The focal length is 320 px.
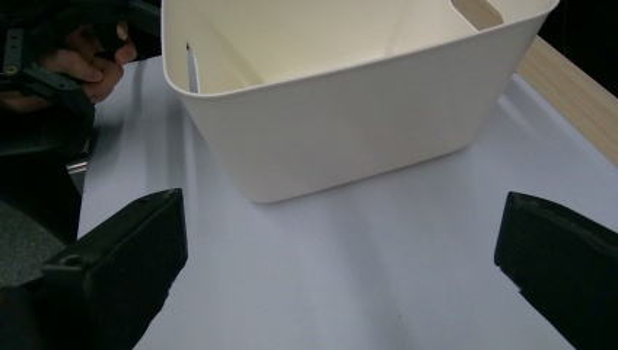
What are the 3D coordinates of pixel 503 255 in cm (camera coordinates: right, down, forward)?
(5.1, 2.1, 8.2)

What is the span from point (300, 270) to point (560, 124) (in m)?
0.306

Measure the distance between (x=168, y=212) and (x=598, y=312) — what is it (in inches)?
3.74

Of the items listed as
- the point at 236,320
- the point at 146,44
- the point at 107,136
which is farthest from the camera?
the point at 146,44

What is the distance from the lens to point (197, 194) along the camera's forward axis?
31.4 centimetres

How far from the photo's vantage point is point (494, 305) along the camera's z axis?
0.779 ft

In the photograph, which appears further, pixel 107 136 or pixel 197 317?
pixel 107 136

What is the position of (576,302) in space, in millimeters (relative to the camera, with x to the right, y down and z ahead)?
(55, 26, 64)

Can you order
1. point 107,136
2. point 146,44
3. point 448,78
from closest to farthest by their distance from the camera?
point 448,78
point 107,136
point 146,44

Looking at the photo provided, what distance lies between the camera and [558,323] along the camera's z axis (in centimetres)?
6.9

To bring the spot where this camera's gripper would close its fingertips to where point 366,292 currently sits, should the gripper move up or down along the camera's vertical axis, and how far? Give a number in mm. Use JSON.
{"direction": "down", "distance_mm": 84}

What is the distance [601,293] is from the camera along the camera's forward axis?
6.1 cm

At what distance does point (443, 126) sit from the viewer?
0.260 metres

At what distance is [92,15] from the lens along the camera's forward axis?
0.870 feet

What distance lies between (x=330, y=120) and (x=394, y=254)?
0.129 metres

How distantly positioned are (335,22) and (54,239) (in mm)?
1172

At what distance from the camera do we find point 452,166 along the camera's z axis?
30.7 cm

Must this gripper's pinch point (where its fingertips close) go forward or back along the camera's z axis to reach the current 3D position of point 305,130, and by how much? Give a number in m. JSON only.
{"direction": "forward", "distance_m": 0.103}

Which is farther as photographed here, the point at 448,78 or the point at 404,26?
the point at 404,26

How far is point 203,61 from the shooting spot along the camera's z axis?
300 mm

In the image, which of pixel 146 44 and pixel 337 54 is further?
pixel 146 44

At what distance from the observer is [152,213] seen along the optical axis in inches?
2.92

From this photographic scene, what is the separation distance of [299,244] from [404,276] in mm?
91

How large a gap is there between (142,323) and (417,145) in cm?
25.1

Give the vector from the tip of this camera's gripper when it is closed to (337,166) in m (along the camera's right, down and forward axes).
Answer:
(0.016, -0.016, 0.154)

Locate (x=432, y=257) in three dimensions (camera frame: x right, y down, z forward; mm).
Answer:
(103, 67, 261)

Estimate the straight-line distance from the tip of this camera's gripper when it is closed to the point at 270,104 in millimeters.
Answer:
95
